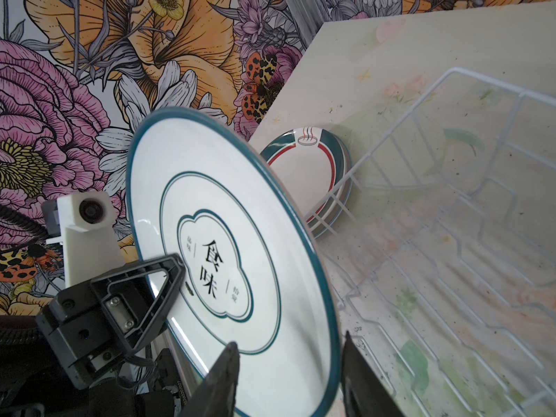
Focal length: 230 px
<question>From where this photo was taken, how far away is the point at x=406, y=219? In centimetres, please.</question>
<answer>29.1</answer>
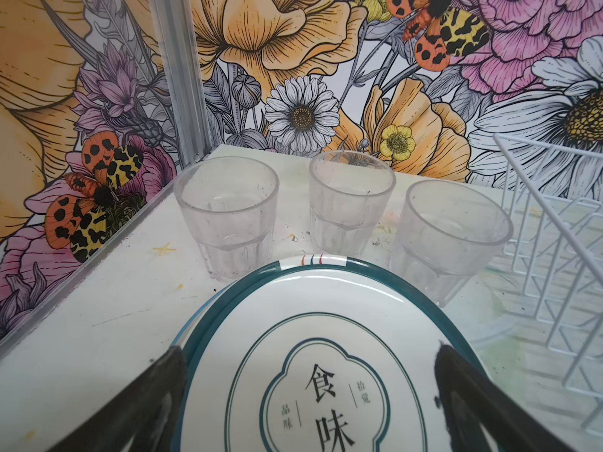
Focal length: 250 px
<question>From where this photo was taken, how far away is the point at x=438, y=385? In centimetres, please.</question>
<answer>9.5</answer>
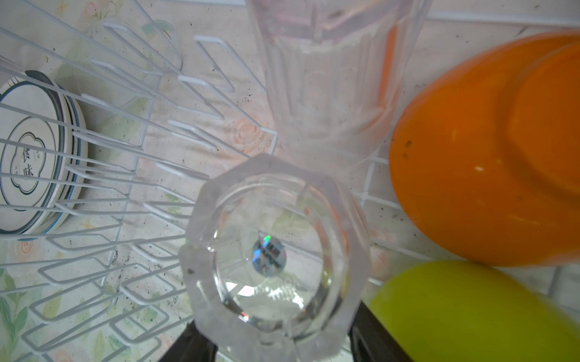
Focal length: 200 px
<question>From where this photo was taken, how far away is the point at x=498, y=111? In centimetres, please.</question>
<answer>8.3</answer>
